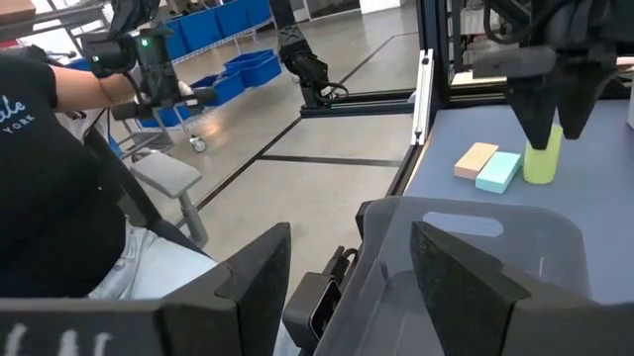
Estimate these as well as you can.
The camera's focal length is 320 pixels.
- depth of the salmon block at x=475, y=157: 38.4 cm
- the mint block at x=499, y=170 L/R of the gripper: Right
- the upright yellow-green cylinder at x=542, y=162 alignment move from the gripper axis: Right 21.8 cm / down 4.2 cm
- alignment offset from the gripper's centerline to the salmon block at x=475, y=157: Right 17.9 cm / down 5.5 cm
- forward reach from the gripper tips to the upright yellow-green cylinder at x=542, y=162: 21.4 cm
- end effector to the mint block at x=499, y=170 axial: 23.7 cm
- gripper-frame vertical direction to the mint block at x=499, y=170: Down
